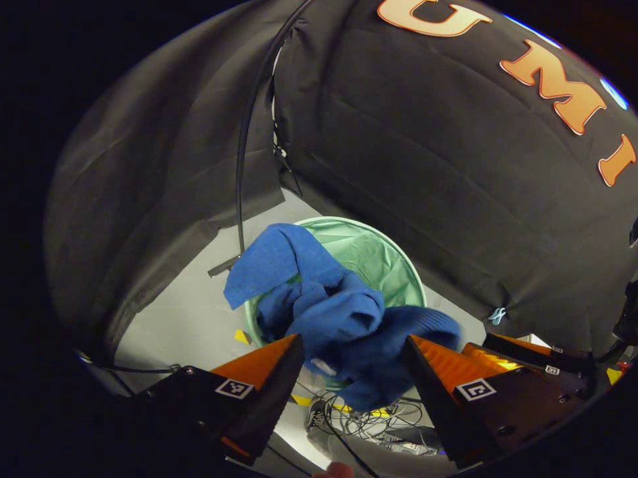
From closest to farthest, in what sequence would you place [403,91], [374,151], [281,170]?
1. [403,91]
2. [374,151]
3. [281,170]

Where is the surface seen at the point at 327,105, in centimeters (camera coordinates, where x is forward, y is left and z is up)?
(60.4, -0.4, 52.7)

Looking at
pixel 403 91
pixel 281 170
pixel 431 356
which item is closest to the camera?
pixel 431 356

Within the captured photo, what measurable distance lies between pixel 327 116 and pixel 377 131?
197 mm

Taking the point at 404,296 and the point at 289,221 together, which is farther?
the point at 289,221

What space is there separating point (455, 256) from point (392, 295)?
0.46m

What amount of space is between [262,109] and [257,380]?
81.3 centimetres

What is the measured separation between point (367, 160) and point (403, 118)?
0.730 feet

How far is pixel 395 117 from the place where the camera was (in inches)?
20.69

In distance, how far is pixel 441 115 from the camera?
43.8 centimetres

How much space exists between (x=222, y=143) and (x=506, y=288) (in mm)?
1403

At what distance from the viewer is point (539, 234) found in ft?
1.48

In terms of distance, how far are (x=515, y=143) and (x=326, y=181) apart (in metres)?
0.74

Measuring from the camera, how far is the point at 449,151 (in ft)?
1.66

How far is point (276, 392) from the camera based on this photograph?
8.1cm

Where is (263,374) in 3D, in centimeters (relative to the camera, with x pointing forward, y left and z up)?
(8.9, 3.4, -8.1)

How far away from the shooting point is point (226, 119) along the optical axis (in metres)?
0.56

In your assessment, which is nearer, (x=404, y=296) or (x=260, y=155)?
(x=404, y=296)

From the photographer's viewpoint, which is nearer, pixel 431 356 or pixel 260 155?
pixel 431 356

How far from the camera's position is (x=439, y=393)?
0.209ft

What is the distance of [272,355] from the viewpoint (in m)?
0.11

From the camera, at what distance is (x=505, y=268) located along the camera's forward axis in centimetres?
64.5

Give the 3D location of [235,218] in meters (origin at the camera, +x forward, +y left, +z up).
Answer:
(0.898, 0.376, 0.101)
